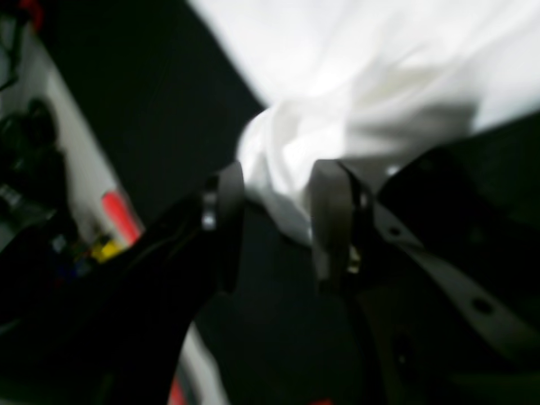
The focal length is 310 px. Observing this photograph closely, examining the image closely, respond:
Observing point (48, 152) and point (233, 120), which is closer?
point (233, 120)

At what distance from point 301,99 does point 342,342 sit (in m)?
0.161

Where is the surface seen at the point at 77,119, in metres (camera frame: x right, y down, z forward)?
(-0.257, -0.111, 0.422)

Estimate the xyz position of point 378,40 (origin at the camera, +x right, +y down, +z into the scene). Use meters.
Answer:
(0.052, -0.077, 0.144)

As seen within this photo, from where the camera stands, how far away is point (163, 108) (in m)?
0.281

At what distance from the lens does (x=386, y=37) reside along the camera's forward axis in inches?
5.57

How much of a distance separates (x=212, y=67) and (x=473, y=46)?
16.6cm

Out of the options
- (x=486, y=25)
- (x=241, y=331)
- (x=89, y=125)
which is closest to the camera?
(x=486, y=25)

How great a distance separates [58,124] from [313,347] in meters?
0.484

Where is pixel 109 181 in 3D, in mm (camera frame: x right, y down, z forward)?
(-202, -26, 397)

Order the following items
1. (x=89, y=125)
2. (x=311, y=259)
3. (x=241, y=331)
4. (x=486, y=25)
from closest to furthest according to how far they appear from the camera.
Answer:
1. (x=486, y=25)
2. (x=311, y=259)
3. (x=241, y=331)
4. (x=89, y=125)

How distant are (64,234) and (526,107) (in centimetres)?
59.3

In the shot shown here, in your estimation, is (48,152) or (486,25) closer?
(486,25)

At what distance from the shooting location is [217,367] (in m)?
0.335

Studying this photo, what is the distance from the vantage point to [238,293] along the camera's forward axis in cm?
27.4

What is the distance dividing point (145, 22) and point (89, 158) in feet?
0.752

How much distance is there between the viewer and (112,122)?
13.91 inches

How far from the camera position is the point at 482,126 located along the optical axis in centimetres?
12.8

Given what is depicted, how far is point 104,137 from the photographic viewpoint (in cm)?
37.9

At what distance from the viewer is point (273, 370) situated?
0.877ft

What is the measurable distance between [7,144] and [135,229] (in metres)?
0.293

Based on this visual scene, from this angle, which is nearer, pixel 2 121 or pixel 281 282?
pixel 281 282

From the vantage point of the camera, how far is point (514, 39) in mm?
111
